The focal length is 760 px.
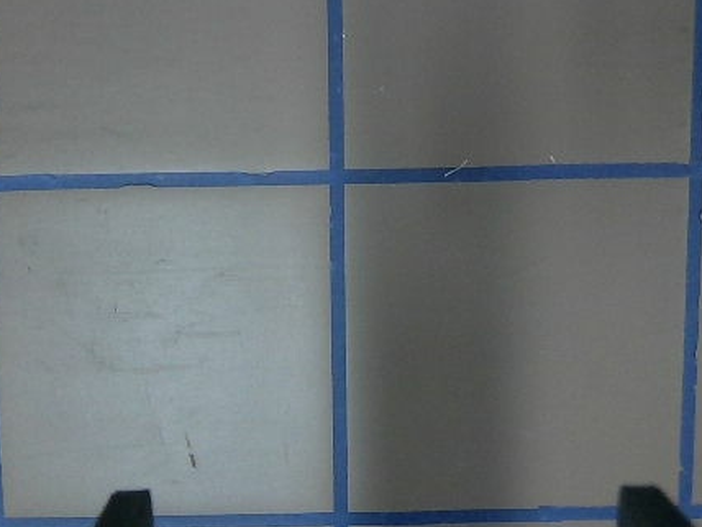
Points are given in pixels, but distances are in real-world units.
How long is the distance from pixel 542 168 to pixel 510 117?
0.040 m

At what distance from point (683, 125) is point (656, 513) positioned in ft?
1.416

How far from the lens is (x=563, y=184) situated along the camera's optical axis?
20.18 inches

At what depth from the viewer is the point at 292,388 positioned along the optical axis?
1.723 ft

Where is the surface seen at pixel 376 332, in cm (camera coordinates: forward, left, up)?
(52.2, -1.7, -4.7)

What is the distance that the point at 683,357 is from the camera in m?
0.532

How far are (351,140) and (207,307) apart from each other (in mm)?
150

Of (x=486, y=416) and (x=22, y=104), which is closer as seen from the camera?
(x=22, y=104)

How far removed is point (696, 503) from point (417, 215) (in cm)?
28.2

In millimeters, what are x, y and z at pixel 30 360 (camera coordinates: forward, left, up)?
(516, 220, -66)

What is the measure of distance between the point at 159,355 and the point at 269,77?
0.664ft

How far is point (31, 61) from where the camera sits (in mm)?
489

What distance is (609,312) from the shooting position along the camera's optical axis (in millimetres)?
526

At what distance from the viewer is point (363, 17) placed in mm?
493

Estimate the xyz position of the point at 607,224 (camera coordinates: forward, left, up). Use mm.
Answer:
(517, -173, 27)

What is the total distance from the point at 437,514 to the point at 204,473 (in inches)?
6.50

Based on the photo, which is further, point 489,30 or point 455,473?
point 455,473

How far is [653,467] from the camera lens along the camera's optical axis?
0.542m

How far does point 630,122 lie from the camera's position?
508 millimetres

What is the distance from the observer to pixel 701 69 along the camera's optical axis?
0.505 meters

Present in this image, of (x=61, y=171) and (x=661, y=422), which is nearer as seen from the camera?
(x=61, y=171)
